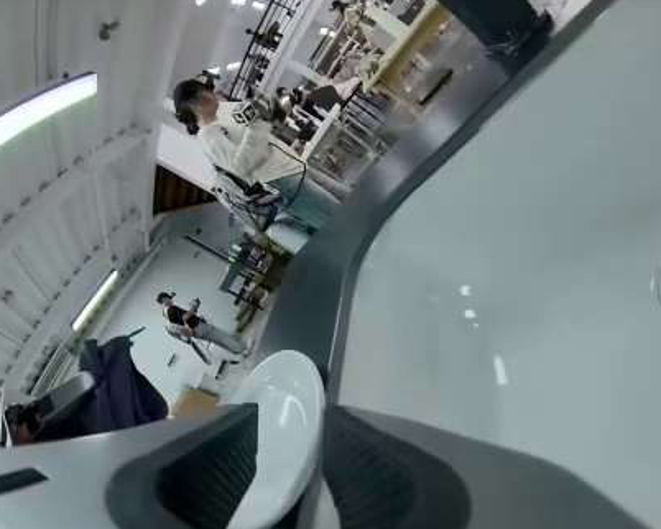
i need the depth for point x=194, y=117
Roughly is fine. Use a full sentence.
Point x=194, y=117 sits 104 cm from the camera.

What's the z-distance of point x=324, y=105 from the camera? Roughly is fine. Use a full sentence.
The distance from the camera to point x=324, y=105 is 245 cm.

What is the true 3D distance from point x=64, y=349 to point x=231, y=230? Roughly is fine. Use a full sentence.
Point x=231, y=230 lies at a distance from point x=64, y=349 of about 373 cm.

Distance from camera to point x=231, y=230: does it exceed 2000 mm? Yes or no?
Yes

